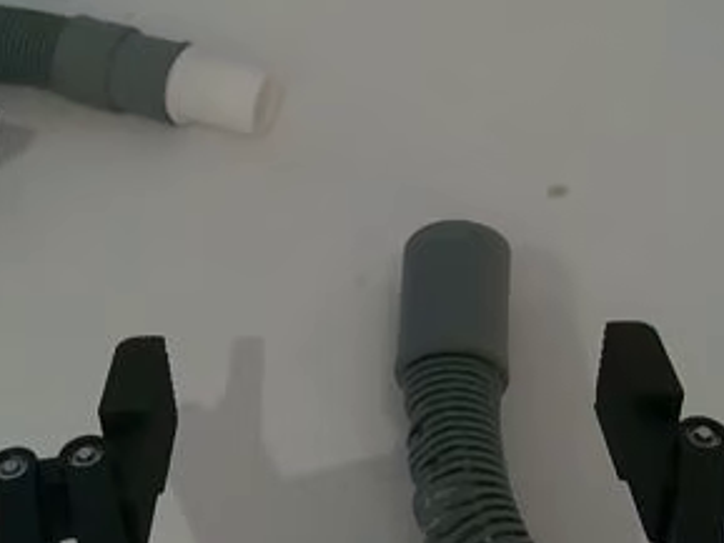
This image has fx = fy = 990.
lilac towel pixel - can't see any lilac towel
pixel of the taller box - not found
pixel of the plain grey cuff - (452, 294)
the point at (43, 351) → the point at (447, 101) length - 13.1 cm
